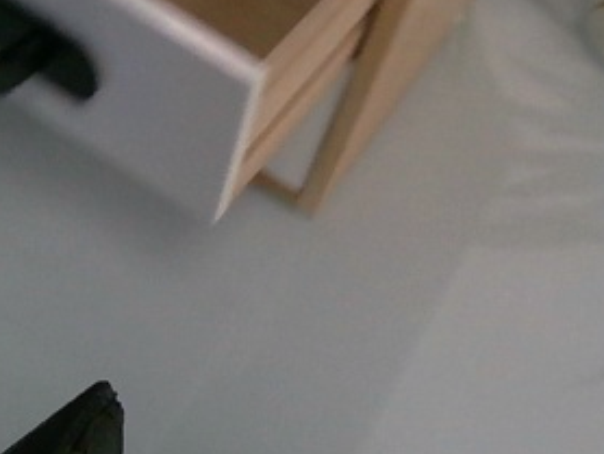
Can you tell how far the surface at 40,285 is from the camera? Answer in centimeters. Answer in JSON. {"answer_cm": 42.7}
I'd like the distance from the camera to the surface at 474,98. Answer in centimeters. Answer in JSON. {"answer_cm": 58.6}
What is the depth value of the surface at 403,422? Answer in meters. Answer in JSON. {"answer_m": 0.433}
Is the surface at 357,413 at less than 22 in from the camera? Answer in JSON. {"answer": true}
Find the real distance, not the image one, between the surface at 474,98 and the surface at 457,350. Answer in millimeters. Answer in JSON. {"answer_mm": 200}
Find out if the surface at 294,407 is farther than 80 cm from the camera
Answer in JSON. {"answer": false}
